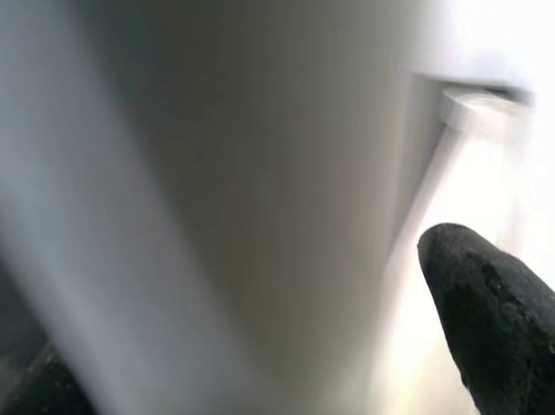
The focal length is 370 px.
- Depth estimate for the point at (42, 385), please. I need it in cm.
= 6.9
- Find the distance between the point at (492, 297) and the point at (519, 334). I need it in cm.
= 0.8
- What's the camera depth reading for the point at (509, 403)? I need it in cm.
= 6.2
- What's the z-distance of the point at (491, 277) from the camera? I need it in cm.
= 7.1
